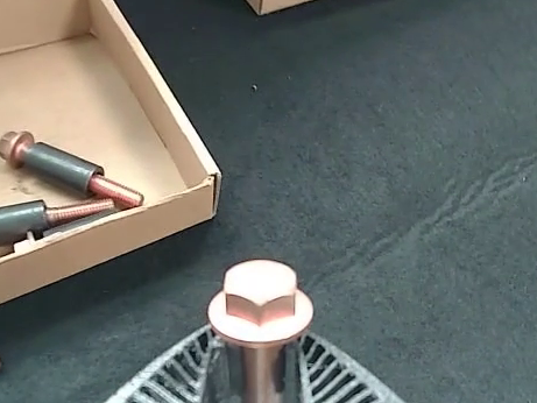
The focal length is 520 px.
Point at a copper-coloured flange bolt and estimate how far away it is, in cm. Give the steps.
Pixel: (53, 163)
Edges: (64, 185), (77, 157)
Size in pixels = √((77 - 64)² + (185 - 157)²) = 31 px
Physical size ≈ 1.6 cm
Distance from the camera = focal length · physical size / size in pixels = 520 · 1.6 / 31 = 26.8 cm
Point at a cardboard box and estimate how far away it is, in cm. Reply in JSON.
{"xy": [46, 58], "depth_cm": 31.2}
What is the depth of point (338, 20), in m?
0.389
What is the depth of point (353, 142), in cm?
33.9
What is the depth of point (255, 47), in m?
0.361
